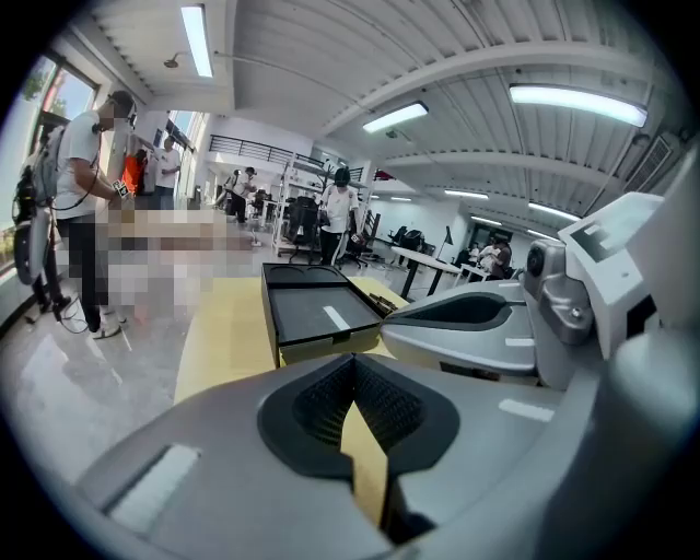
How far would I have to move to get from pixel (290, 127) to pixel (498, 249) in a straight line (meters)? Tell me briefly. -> Roughly 16.60m in a straight line.
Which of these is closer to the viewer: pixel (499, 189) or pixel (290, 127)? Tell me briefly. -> Looks like pixel (290, 127).
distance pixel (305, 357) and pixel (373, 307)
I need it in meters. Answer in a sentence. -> It comes to 0.79m.
